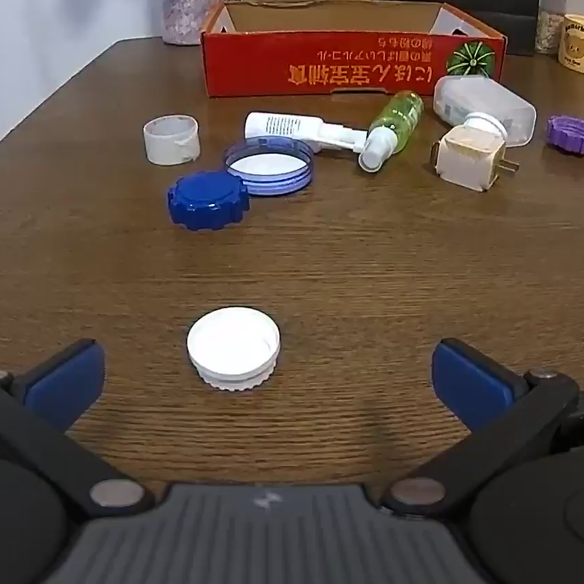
Query: If a photographer sorted just the small white cap seen at [232, 342] and the blue ridged cap seen at [212, 199] into near and far layers, would the small white cap seen at [232, 342] go in the foreground or the background?
Result: the foreground
Query: For a loop over y counting down from height-1 in top-left-origin pixel coordinates, which is reached first, the blue ridged cap seen at [212, 199] or the small white cap seen at [232, 342]?
Result: the small white cap
Query: Turn the image a quarter turn anticlockwise: which of the blue ridged cap seen at [212, 199] or the small white cap seen at [232, 342] is then nearer the left-hand edge?
Result: the blue ridged cap
